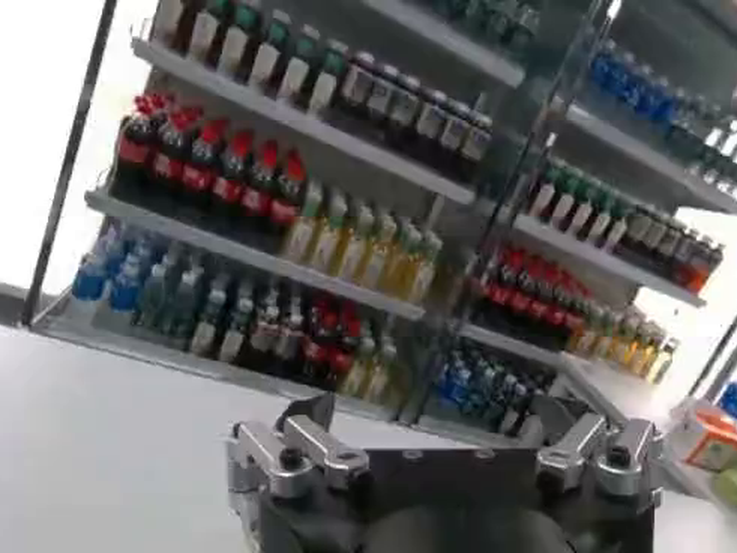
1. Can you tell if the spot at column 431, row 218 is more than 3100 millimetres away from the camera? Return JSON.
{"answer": false}
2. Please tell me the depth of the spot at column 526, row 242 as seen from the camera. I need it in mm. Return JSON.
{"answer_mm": 1760}
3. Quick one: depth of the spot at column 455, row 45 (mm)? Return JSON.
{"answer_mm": 1245}
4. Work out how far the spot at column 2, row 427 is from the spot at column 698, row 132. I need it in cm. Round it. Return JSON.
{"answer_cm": 181}
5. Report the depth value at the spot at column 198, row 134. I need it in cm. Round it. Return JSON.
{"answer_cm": 126}
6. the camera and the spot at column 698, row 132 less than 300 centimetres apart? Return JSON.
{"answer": true}
